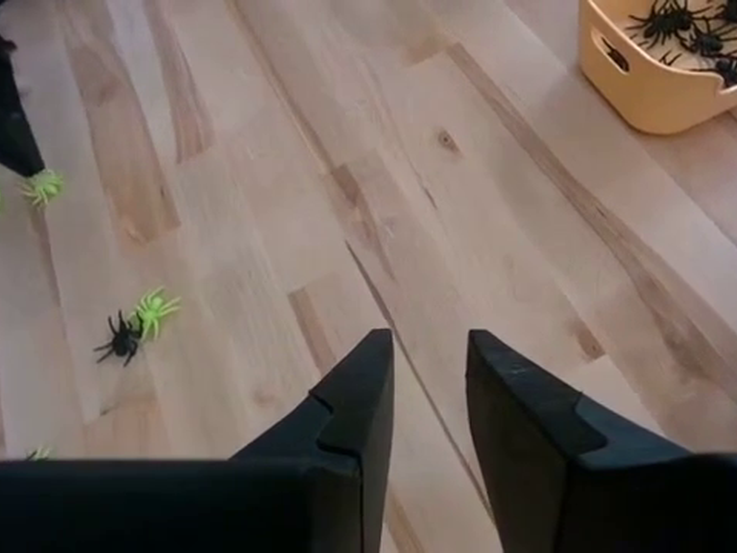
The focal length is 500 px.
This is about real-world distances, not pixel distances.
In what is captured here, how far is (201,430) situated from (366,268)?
0.401ft

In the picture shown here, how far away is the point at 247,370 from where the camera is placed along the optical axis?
272 millimetres

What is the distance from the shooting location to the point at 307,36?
0.367m

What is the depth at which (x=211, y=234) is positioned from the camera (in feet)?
1.027

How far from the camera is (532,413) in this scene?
0.070m

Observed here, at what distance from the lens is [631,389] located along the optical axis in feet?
0.748

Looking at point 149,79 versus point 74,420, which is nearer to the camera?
point 74,420

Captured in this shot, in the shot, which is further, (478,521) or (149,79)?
(149,79)

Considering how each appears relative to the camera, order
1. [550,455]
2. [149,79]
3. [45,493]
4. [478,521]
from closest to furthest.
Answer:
[45,493] → [550,455] → [478,521] → [149,79]

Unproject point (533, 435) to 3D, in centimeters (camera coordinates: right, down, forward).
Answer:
(2.3, 2.2, 6.9)

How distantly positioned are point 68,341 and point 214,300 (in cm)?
9.3

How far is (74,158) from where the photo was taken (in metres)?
0.365

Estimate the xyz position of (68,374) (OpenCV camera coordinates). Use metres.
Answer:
(-0.173, 0.056, 0.294)

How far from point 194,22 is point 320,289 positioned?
26.4 centimetres

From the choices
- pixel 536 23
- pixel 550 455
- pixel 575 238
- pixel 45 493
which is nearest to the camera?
pixel 45 493

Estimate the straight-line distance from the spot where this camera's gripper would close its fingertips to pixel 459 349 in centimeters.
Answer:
14.9

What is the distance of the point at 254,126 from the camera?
342 millimetres

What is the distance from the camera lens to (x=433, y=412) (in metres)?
0.243

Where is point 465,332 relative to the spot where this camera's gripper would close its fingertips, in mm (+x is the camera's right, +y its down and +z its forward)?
(35, 11, 147)

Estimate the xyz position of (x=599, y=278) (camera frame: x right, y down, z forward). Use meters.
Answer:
(0.120, 0.001, 0.252)

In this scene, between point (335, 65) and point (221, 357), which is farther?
point (335, 65)

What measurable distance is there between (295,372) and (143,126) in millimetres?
223

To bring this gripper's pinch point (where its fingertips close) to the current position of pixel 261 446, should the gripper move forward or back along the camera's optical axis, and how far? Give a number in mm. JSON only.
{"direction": "back", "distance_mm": 47}

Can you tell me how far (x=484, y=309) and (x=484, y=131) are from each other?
4.54 inches

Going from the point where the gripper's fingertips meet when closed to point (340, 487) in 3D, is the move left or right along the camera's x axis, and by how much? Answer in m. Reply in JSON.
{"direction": "left", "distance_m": 0.018}

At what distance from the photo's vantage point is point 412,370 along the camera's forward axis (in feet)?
0.832

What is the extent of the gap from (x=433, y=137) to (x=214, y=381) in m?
0.192
